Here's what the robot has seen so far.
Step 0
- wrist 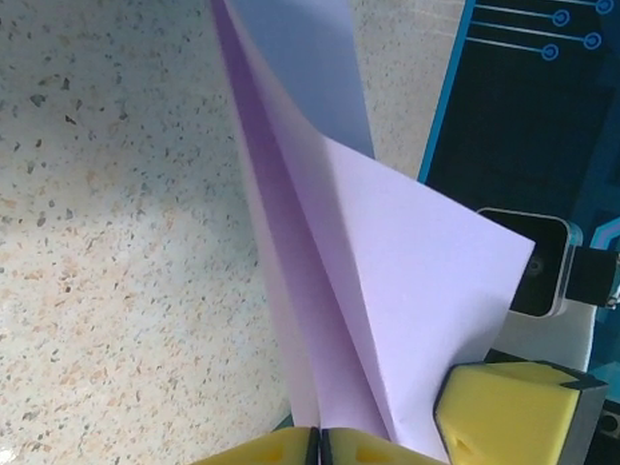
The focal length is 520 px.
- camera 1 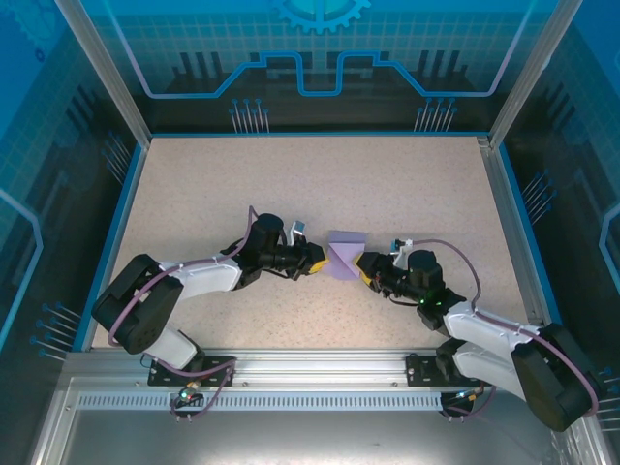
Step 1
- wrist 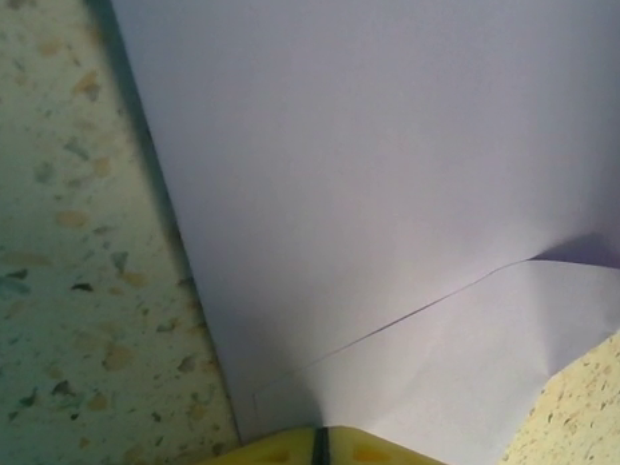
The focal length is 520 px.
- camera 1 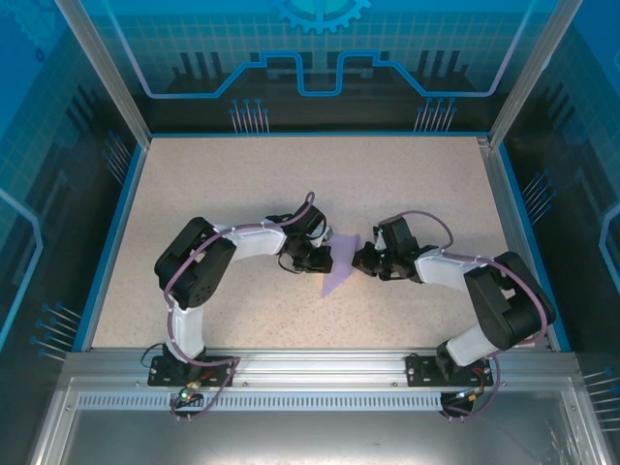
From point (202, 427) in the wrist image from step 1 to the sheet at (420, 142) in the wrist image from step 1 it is 5.7cm.
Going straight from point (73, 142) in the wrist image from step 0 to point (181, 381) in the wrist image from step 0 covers 13.8cm.
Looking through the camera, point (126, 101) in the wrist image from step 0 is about 17.0cm away.
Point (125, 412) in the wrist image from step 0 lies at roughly 21.6cm from the camera.
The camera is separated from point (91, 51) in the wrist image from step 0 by 15.3cm.
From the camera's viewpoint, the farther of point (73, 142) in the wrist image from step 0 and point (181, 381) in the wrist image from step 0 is point (181, 381) in the wrist image from step 0.
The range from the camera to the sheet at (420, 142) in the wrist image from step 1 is 8.5cm.
